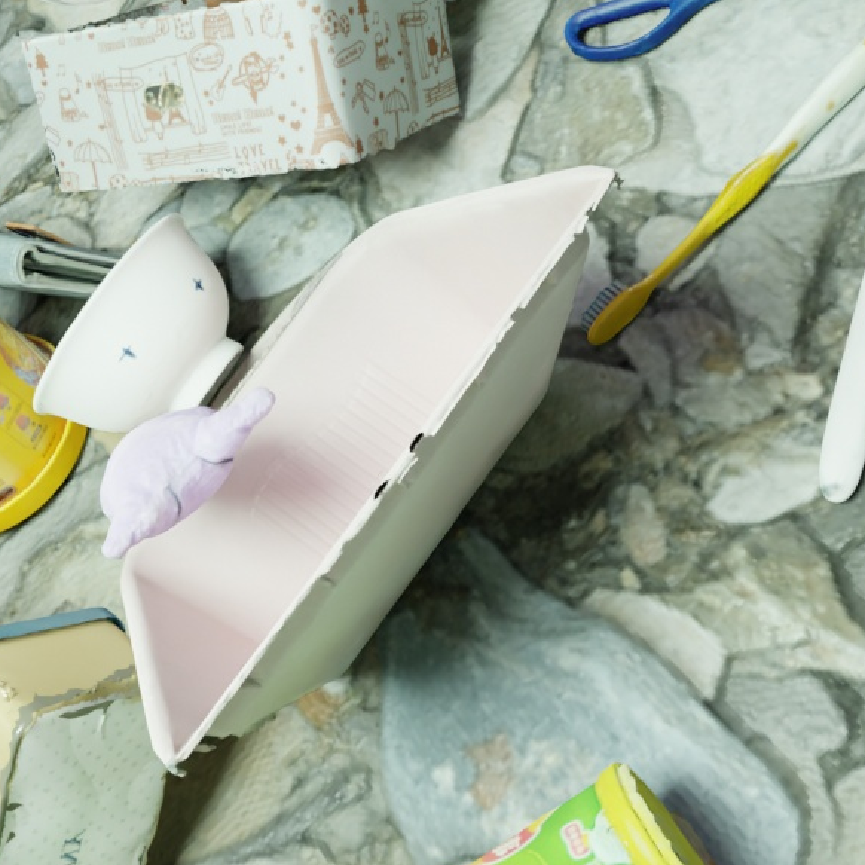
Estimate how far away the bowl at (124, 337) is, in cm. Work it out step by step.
Opposite edges: (178, 215), (43, 414)
Physical size ~ 11.6 cm
Apparent size = sqrt((178 - 43)**2 + (414 - 215)**2) = 240 px
Focal length ~ 1360 px
Distance = focal length * physical size / apparent size = 1360 * 11.6 / 240 = 65.7 cm
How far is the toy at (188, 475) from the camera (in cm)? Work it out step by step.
Opposite edges: (102, 512), (274, 396)
Physical size ~ 8.1 cm
Apparent size = sqrt((274 - 102)**2 + (512 - 396)**2) = 207 px
Distance = focal length * physical size / apparent size = 1360 * 8.1 / 207 = 53.2 cm
